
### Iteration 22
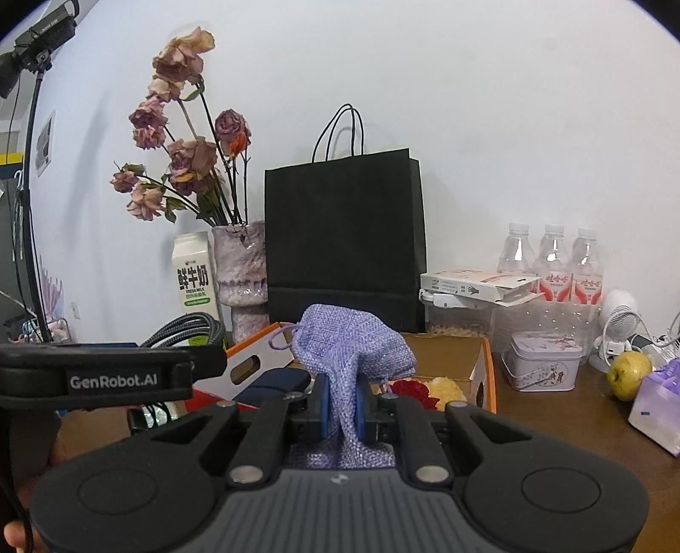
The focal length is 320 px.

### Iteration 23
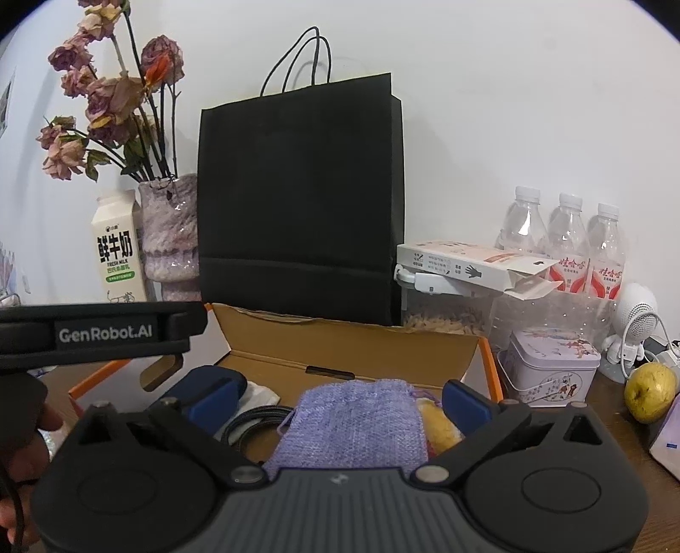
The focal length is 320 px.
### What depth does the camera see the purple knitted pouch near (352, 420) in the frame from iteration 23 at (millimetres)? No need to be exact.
Depth: 185 mm.


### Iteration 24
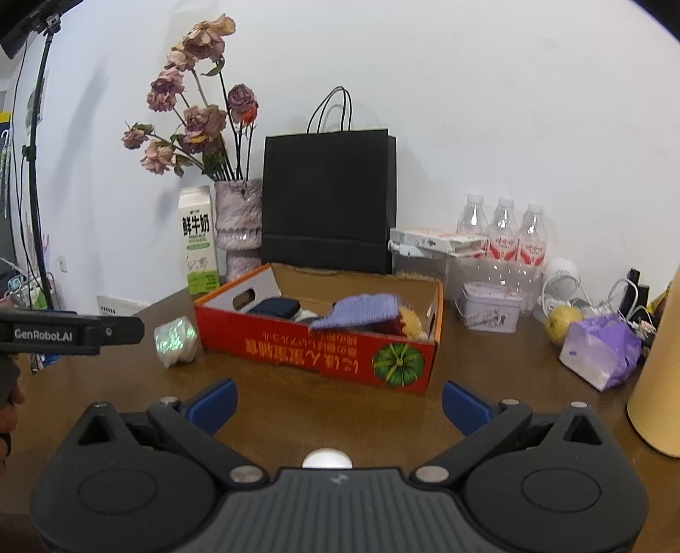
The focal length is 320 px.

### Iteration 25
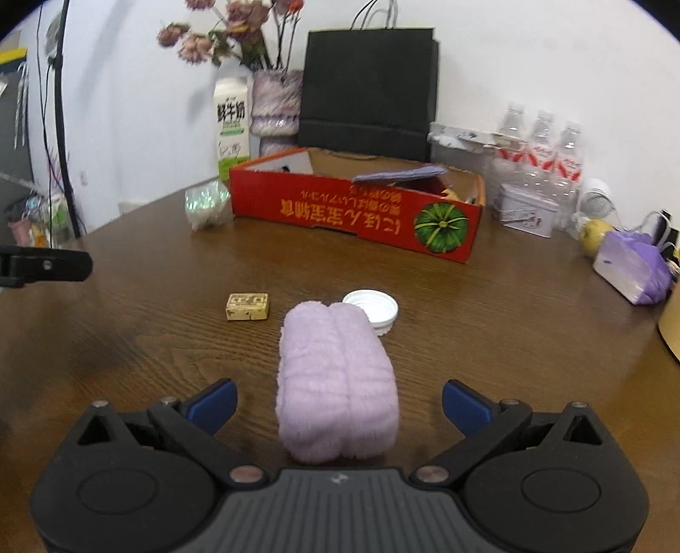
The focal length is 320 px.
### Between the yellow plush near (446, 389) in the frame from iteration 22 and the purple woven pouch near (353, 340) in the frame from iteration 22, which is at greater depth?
the yellow plush

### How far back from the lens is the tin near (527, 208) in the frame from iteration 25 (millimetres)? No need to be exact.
Somewhere near 437 mm.

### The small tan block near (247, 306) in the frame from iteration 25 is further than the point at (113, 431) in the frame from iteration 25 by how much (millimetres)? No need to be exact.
About 169 mm.

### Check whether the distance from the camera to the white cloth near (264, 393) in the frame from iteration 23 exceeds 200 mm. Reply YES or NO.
YES

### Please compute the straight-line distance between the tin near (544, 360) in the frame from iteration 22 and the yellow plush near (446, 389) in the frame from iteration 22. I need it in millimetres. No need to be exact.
164 mm

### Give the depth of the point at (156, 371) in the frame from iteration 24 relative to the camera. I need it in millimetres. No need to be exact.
Roughly 374 mm.

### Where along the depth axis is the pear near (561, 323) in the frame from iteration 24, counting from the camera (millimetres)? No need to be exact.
It's 415 mm away.

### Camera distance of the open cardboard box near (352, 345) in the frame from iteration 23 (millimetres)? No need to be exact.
Roughly 339 mm.

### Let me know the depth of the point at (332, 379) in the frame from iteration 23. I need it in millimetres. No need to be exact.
It's 349 mm away.

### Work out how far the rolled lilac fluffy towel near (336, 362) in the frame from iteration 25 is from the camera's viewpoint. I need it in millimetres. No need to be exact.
Close to 136 mm.

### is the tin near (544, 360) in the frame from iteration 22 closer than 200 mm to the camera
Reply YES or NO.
NO

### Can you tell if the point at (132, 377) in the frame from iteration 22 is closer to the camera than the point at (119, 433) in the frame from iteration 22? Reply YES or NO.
YES

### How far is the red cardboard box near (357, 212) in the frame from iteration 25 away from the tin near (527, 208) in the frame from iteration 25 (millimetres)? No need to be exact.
Roughly 307 mm.

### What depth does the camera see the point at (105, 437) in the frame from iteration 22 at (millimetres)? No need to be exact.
I'd estimate 306 mm.

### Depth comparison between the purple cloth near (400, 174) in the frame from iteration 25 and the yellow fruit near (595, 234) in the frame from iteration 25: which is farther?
That would be the yellow fruit.

